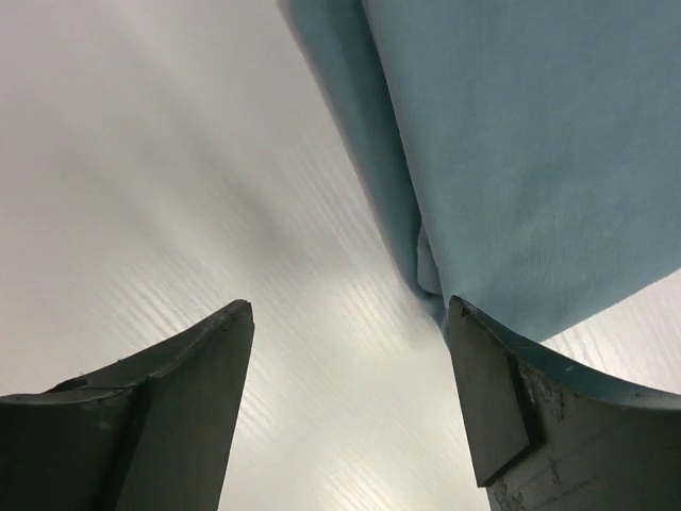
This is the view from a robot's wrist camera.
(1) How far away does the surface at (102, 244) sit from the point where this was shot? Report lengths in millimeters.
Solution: 180 millimeters.
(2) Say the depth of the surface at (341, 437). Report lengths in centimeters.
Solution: 22.7 centimeters.
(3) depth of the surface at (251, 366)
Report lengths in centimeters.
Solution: 20.6 centimeters.
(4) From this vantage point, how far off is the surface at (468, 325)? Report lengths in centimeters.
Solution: 12.2 centimeters.
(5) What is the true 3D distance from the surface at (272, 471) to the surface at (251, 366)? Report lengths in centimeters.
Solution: 6.6 centimeters.
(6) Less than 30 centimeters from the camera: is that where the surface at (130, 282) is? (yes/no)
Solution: Yes.
